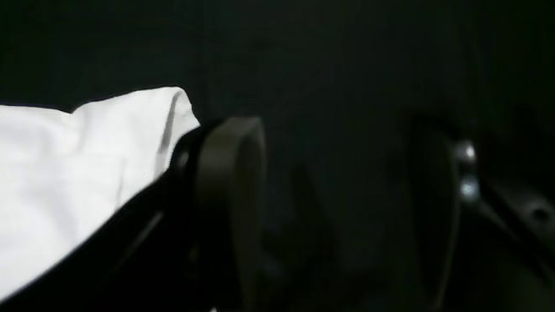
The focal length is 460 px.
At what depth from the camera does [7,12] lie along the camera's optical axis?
0.997 ft

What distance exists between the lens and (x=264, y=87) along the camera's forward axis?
1.152 ft

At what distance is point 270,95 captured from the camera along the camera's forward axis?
35.1 cm

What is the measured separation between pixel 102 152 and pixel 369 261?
199 mm

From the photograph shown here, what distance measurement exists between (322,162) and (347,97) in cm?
6.3

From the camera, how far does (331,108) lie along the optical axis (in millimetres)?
367

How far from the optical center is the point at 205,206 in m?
0.083

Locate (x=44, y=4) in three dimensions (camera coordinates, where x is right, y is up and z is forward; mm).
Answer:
(-148, 98, 312)

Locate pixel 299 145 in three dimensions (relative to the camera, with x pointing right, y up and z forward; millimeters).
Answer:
(18, 8, 348)

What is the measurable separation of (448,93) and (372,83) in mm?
84

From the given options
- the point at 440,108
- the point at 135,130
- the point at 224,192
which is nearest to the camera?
the point at 224,192

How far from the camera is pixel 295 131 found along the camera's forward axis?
1.149ft

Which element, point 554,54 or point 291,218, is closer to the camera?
point 291,218

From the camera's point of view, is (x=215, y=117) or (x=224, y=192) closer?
(x=224, y=192)

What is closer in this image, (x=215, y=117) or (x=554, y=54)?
(x=215, y=117)

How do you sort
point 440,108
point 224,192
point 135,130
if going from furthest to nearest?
point 440,108 → point 135,130 → point 224,192

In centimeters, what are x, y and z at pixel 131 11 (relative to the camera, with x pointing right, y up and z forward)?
(-10.0, 10.1, 33.2)

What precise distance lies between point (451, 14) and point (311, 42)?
0.168 m

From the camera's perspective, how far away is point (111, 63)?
0.317 m

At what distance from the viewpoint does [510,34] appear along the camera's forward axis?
468 mm

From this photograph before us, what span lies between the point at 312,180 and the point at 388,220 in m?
0.071

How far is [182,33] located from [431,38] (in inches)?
9.19

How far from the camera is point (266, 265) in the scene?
315mm
